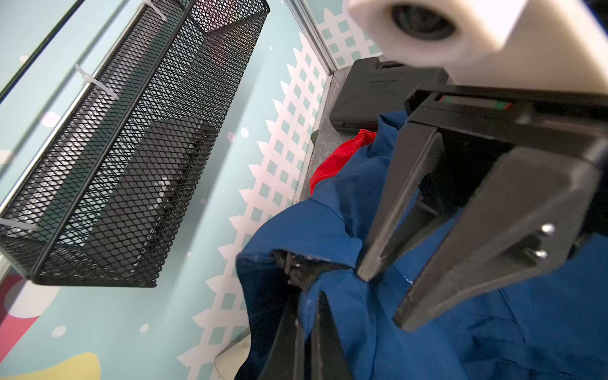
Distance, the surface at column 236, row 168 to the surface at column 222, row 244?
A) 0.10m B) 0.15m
B) 0.15m

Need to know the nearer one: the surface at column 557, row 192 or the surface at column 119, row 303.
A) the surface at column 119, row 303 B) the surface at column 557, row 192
B) the surface at column 557, row 192

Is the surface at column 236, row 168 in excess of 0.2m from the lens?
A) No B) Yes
B) Yes

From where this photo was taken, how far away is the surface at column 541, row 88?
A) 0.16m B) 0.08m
B) 0.08m

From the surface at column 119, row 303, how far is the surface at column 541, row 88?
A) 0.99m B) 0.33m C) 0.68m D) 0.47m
D) 0.47m

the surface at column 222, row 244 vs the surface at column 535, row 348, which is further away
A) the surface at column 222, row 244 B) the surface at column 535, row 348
A) the surface at column 222, row 244

